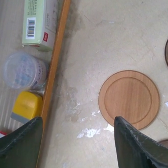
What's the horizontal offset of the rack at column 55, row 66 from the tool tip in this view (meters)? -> 0.044 left
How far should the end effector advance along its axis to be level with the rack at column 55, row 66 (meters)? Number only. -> 0.153
